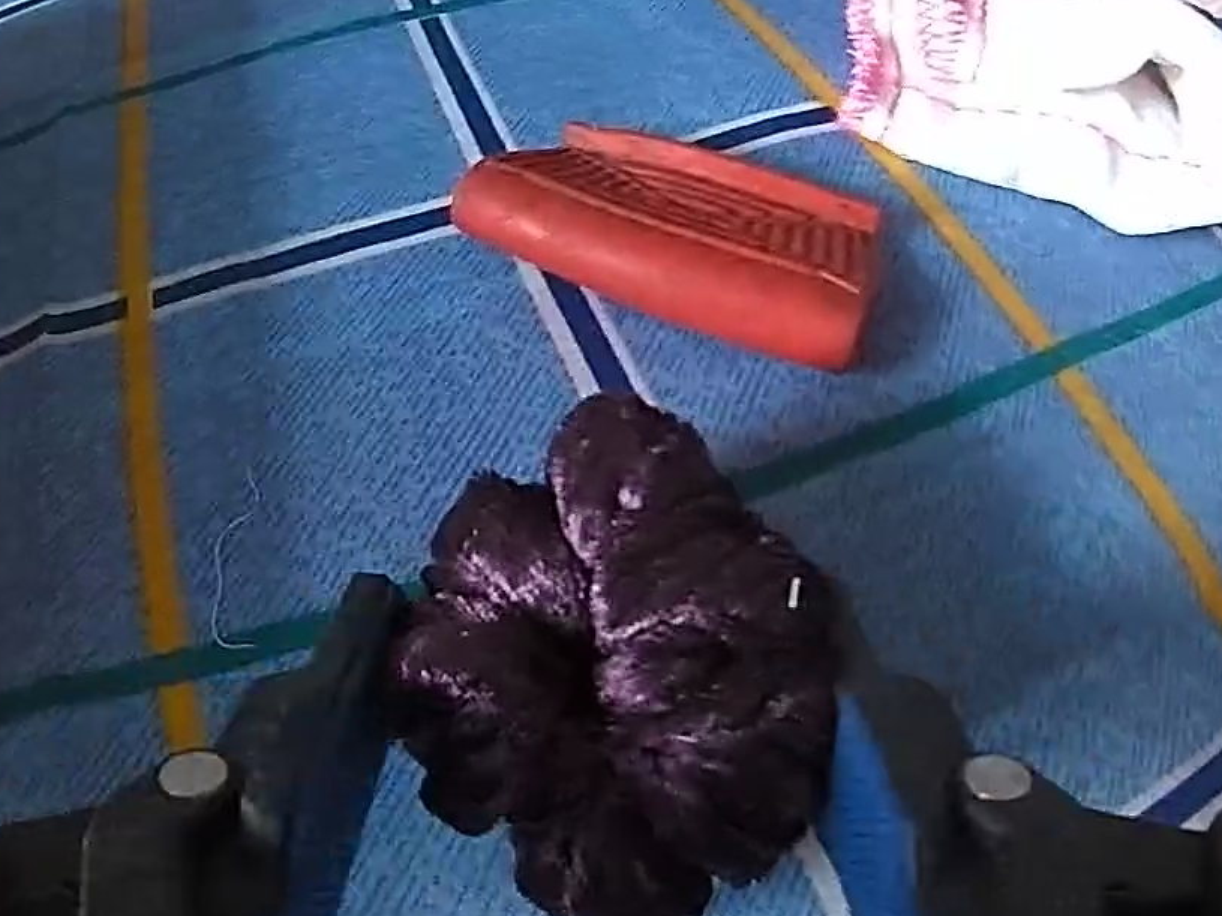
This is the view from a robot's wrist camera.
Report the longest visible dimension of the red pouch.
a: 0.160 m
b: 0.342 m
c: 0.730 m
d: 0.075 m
d
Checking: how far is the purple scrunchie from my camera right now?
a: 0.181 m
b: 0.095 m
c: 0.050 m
b
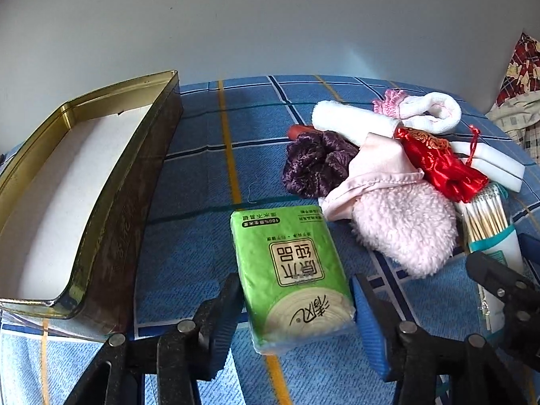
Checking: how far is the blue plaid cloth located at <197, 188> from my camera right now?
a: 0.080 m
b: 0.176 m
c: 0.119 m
b
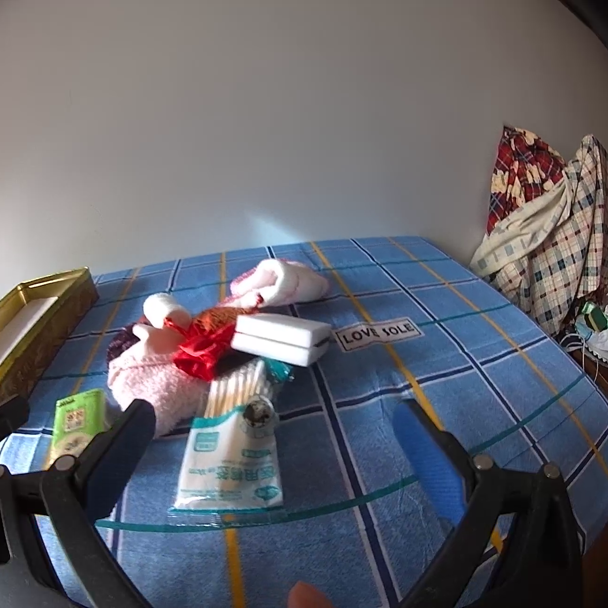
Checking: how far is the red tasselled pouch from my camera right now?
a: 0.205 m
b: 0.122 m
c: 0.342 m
a
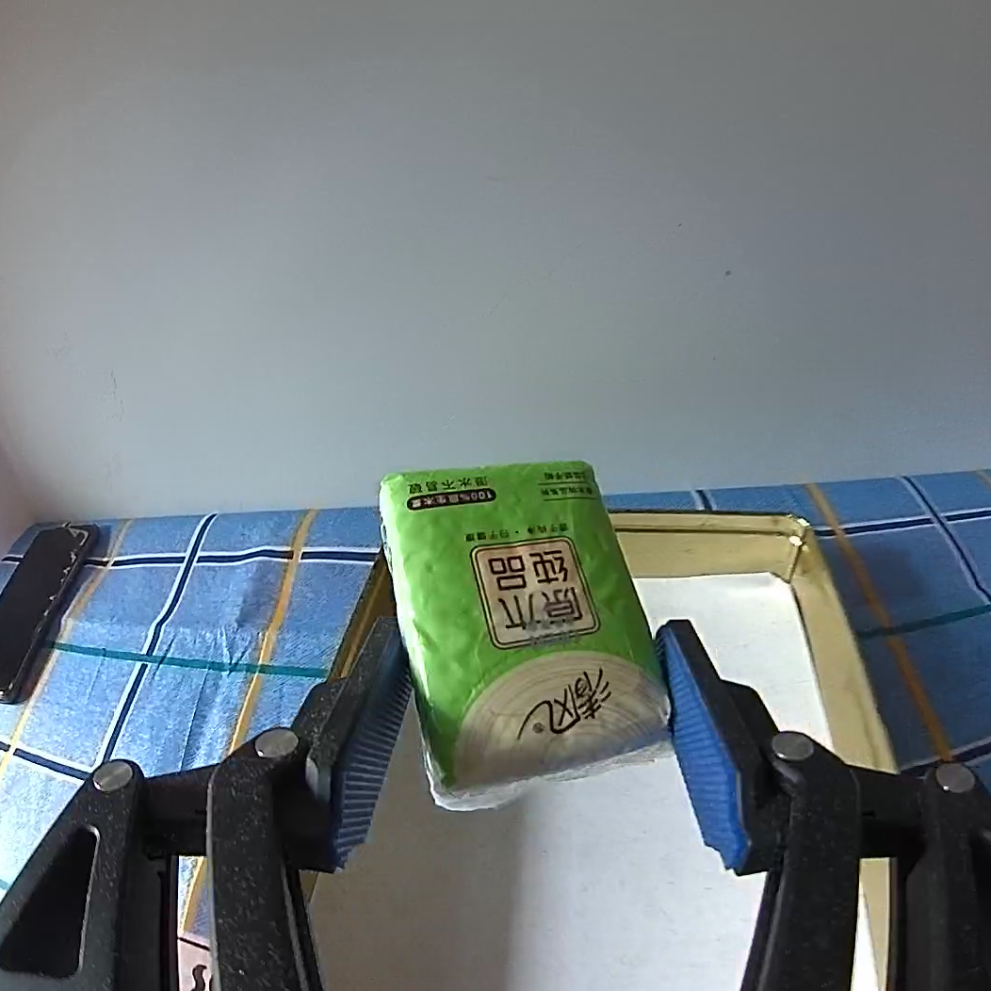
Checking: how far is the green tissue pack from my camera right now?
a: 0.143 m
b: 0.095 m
b
